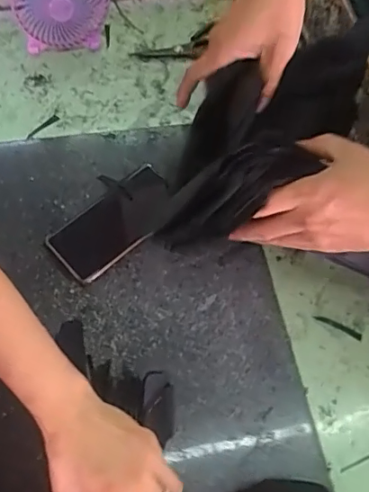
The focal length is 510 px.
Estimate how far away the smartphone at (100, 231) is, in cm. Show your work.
Opposite edges: (62, 265), (165, 180)
Physical span parallel to the image plane ≈ 15.8 cm
Apparent span = sqrt((165 - 62)^2 + (265 - 180)^2) = 134 px
Depth = focal length * physical span / apparent span = 510 * 15.8 / 134 = 60.1 cm
